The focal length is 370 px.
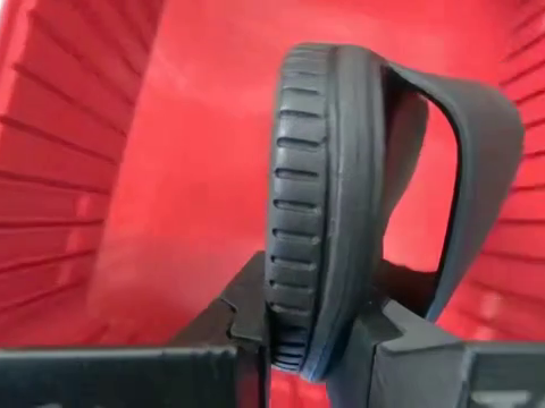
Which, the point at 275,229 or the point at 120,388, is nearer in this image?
the point at 120,388

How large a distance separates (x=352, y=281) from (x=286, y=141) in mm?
29

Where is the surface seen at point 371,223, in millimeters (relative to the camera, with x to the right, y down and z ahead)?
(19, 4, 69)

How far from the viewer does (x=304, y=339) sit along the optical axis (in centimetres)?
7.3

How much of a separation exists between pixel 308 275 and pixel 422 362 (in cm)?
2.6

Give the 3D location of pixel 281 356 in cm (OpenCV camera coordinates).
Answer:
(0.2, 3.2, 7.6)

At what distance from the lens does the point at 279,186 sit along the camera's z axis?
2.73 inches

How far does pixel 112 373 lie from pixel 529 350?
4.0 cm

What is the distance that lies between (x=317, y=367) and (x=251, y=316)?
0.022 meters

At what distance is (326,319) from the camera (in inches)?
2.77

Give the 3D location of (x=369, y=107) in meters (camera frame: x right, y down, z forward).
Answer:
(0.019, -0.019, 0.072)

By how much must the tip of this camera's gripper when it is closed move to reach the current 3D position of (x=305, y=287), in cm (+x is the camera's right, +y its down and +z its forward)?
(-0.1, -0.4, -3.9)

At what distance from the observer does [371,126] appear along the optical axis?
7.1 cm

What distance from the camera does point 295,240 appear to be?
70 millimetres

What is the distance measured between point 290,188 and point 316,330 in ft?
0.094

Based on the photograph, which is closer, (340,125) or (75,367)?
(75,367)

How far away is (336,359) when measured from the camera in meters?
0.078

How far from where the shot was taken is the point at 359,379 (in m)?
0.068

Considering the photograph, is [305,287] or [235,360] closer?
[235,360]

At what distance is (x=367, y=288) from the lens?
0.233 feet

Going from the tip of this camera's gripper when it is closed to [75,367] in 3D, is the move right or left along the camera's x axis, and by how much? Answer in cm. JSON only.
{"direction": "left", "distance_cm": 2.6}

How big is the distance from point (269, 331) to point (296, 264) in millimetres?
14

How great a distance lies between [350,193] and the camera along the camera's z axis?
68mm

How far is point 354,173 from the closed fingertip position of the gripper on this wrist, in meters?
0.049
